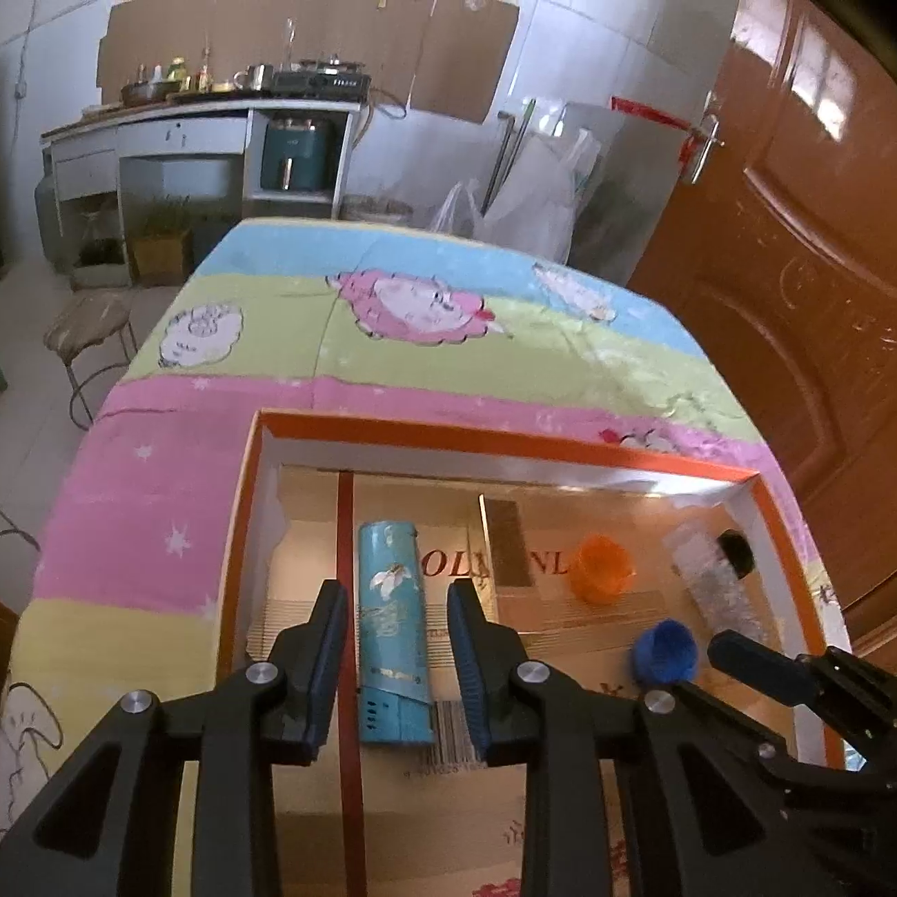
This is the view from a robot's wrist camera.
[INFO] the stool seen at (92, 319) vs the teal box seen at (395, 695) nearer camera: The teal box.
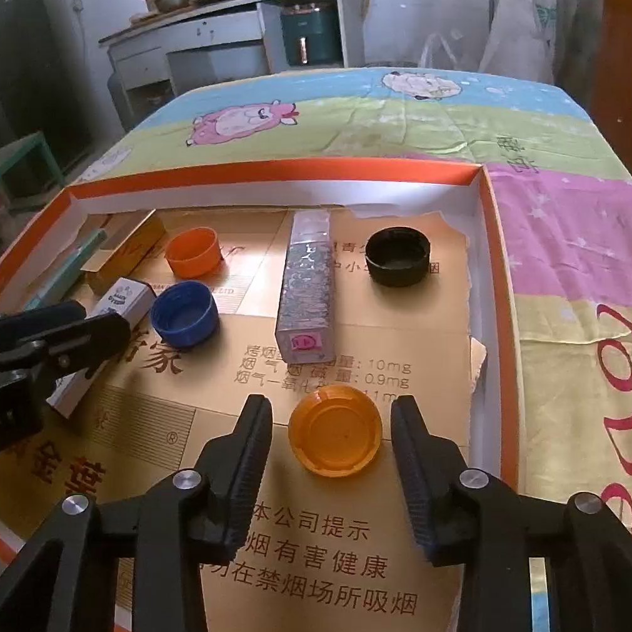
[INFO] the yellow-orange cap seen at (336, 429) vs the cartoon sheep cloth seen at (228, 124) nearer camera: The yellow-orange cap.
